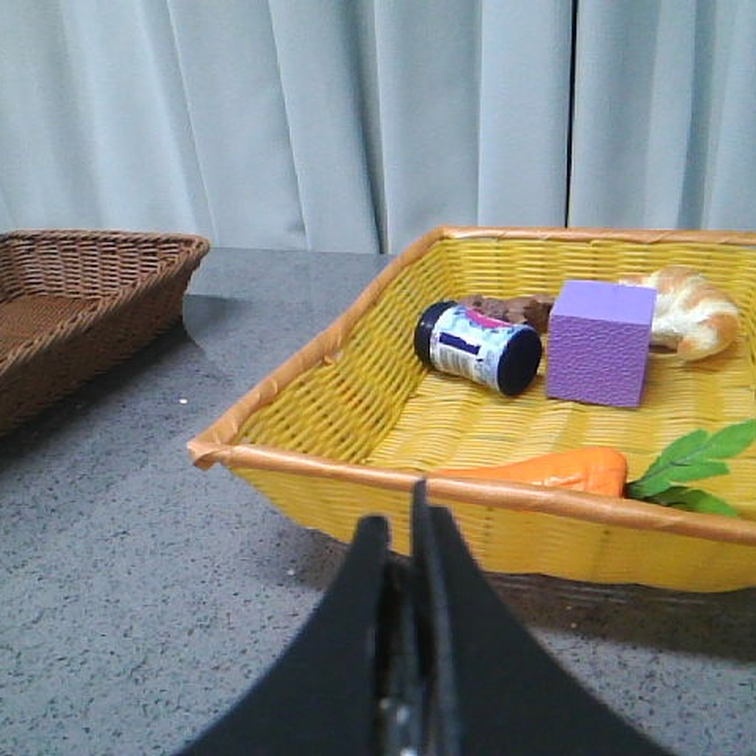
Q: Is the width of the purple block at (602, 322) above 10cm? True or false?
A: false
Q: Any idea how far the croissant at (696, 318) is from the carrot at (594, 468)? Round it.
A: 21cm
